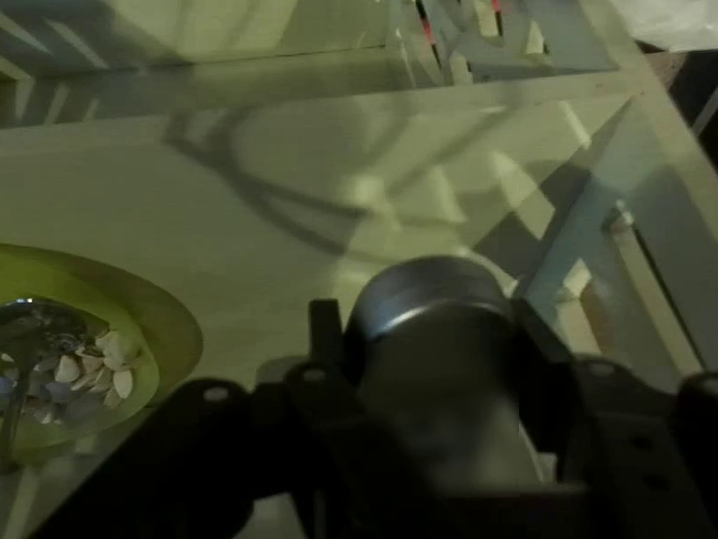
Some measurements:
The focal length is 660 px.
What depth would a depth sensor at the camera report for point [245, 122], in cm?
Answer: 21.2cm
Under 34cm from the camera, the grey remote located at [432, 293]?
Answer: Yes
What's the camera's distance to the lattice side panel located at [701, 268], in cm?
Answer: 21.2cm
Say whether point [123, 204] is located less than 10cm from the camera that shot this.
Answer: No
what's the real distance the lattice side panel located at [701, 268] to the grey remote located at [432, 293]
(Unit: cm)
Answer: 10.6cm
